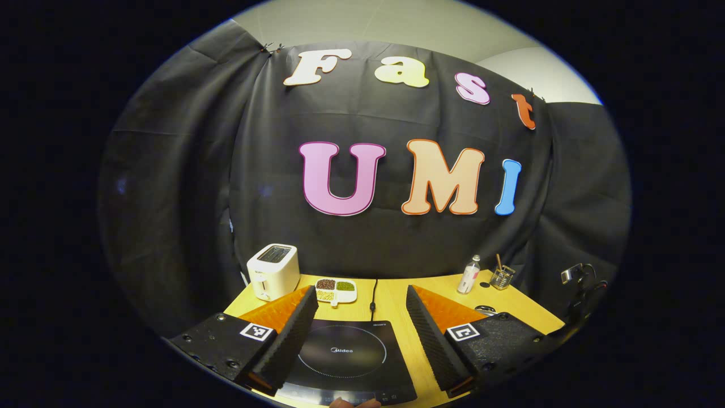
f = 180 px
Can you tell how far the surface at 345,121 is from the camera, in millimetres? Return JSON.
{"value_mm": 582}

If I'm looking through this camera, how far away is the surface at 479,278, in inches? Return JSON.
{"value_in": 26.3}

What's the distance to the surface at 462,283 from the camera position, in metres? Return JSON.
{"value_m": 0.572}

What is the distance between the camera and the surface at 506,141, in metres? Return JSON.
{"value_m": 0.579}

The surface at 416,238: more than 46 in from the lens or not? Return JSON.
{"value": false}

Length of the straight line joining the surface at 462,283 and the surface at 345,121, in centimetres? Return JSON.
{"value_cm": 81.8}

